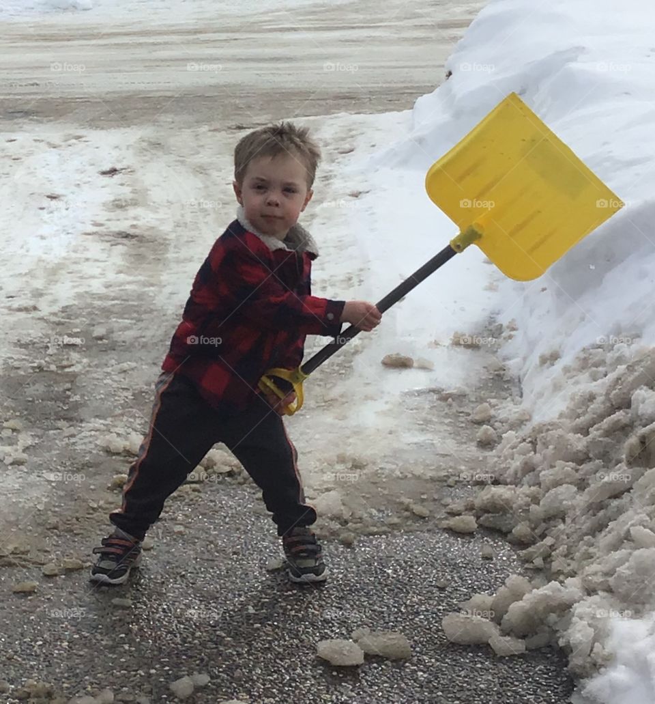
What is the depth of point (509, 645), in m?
2.646
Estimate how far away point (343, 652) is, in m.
2.641
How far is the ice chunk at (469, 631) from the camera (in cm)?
270.9
